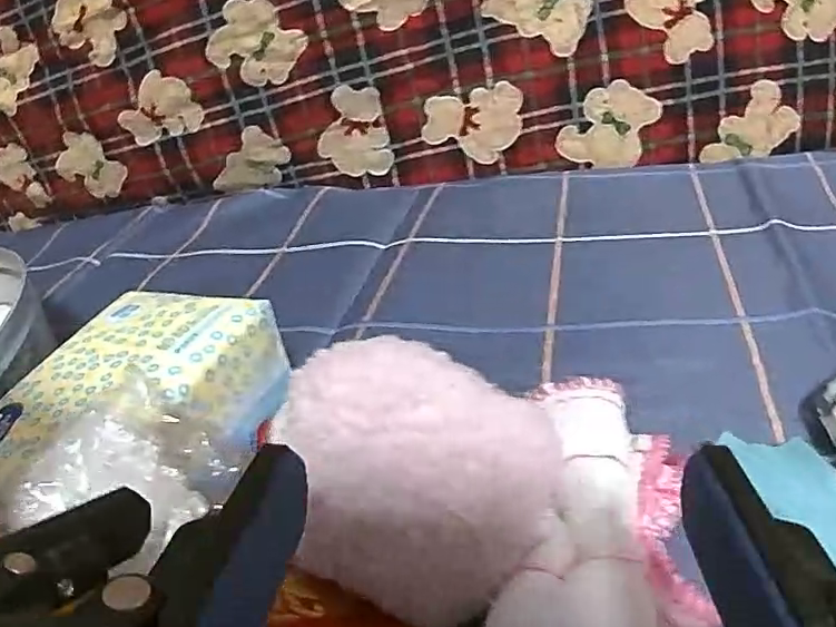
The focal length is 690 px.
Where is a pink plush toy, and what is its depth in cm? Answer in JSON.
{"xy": [436, 472], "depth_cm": 15.6}
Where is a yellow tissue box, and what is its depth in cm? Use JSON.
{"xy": [214, 356], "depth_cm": 23.4}
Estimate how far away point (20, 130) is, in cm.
49.2
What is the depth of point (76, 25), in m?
0.436
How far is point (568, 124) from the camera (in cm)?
47.9
